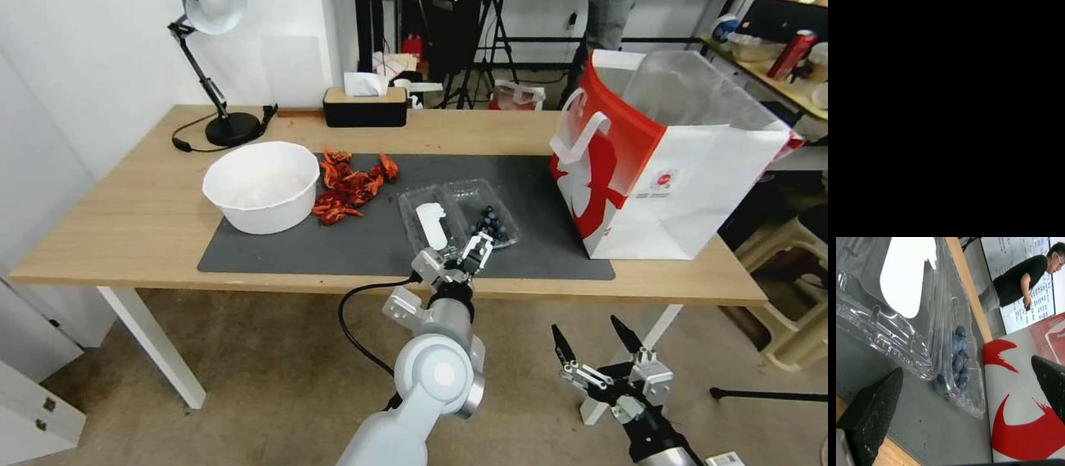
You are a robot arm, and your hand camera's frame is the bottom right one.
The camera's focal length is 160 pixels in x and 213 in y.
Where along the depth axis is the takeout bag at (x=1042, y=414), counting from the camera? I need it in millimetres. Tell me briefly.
Depth: 288 mm.
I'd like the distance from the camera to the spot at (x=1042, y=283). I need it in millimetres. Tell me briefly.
I'd estimate 2487 mm.
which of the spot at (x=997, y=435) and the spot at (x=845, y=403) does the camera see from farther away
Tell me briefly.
The spot at (x=997, y=435), by depth.
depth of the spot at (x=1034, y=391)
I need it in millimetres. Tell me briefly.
About 315 mm.
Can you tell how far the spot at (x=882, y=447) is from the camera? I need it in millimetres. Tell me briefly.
About 102 mm.
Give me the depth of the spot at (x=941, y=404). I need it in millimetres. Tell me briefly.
181 mm.
